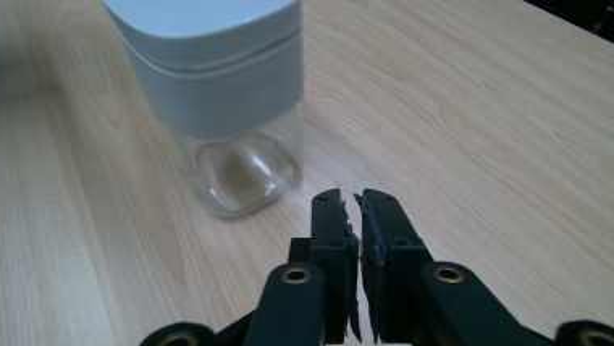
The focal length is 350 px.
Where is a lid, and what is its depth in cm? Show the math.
Pixel: (191, 34)
Edge pixels: (123, 34), (290, 34)
Size in pixels = 290 − 123 = 167 px
Actual size ≈ 6.6 cm
Depth = focal length × actual size ÷ size in pixels = 350 × 6.6 ÷ 167 = 13.8 cm
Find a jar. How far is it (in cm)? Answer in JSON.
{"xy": [215, 50], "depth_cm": 13.5}
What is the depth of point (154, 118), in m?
0.27
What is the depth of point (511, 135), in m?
0.28
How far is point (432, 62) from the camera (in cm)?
34.1
